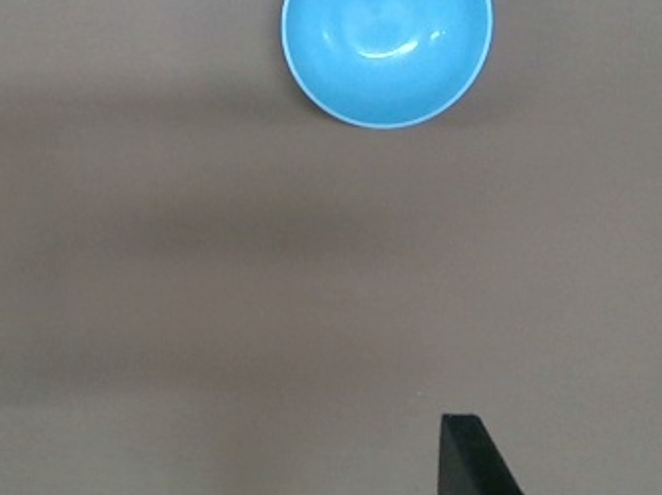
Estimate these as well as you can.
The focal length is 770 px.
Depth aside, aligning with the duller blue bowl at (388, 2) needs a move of 9.4 centimetres right and 12.3 centimetres up.
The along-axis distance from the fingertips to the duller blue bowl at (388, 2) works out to 37.3 centimetres.
